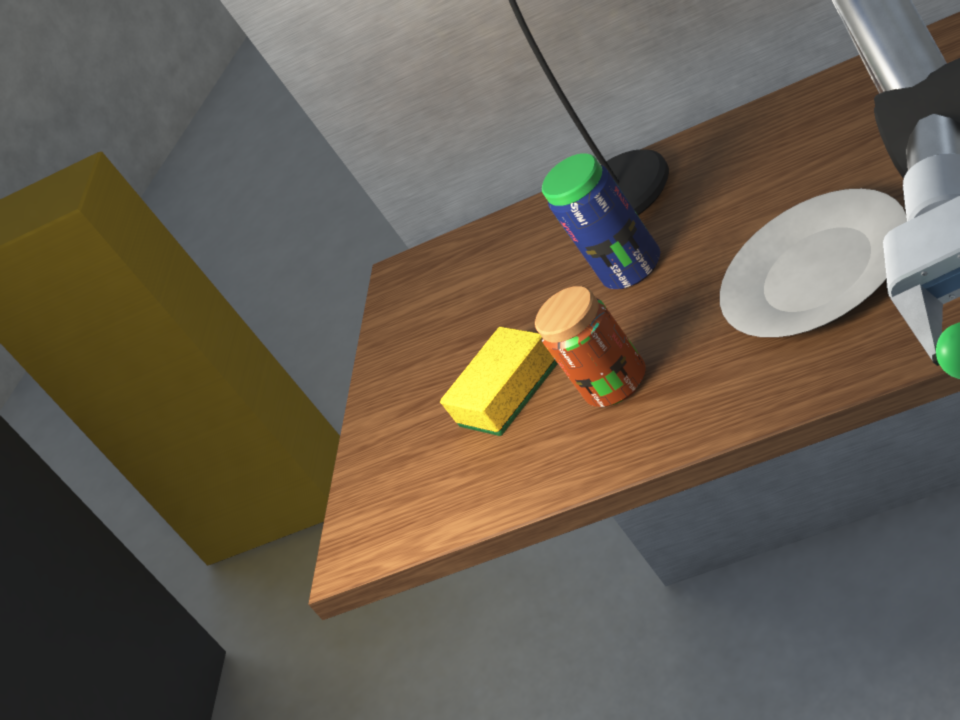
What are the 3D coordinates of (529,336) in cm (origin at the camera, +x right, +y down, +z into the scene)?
(5.1, -2.4, 227.8)

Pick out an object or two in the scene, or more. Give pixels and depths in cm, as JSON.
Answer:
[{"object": "jar", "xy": [600, 221], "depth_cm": 225.9}, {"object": "plate", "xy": [810, 263], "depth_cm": 217.1}]

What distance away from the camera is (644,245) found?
7.532ft

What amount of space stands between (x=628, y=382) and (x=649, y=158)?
0.365 metres

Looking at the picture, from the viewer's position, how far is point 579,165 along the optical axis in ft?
7.427

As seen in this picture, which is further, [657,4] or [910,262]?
[657,4]

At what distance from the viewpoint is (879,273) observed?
2.087 metres

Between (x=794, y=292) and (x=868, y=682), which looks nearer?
(x=794, y=292)

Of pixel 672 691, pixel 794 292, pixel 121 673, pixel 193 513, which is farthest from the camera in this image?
pixel 193 513

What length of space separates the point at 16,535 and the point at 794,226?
145.9 cm

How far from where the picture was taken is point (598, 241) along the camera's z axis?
227.3 cm

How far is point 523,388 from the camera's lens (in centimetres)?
226.2

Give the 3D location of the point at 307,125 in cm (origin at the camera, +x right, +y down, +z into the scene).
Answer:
(-37.5, -51.0, 481.2)

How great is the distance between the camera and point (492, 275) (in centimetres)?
247.9

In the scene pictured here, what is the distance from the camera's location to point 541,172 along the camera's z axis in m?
2.683

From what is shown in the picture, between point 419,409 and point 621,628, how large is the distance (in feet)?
2.853

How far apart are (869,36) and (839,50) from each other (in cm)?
64.4

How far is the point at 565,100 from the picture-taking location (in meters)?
2.367
